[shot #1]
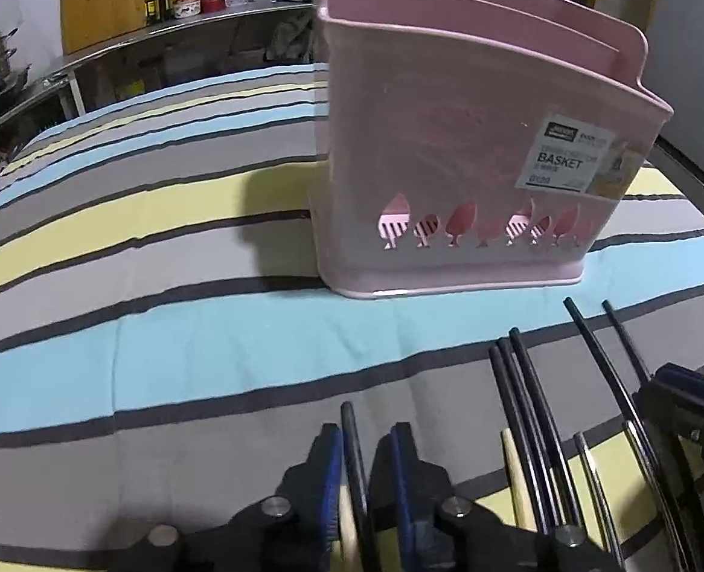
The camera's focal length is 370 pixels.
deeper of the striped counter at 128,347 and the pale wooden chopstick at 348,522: the striped counter
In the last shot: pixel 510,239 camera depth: 0.160 m
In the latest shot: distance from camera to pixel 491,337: 0.152 m
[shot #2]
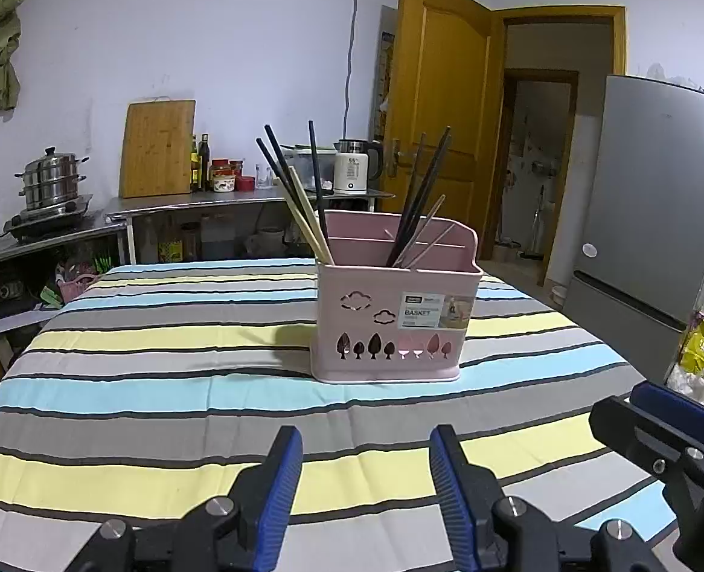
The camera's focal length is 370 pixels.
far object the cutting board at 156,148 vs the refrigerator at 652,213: the cutting board
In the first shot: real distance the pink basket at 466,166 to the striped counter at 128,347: 0.154 m
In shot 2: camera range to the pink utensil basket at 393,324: 0.319 m
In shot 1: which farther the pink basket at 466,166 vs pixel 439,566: the pink basket at 466,166
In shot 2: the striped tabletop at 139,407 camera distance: 0.262 m
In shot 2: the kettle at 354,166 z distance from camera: 1.500 m
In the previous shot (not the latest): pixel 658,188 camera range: 0.270 m
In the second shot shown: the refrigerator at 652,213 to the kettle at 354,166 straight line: 1.146 m
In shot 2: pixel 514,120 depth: 3.367 m
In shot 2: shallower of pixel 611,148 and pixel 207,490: pixel 207,490
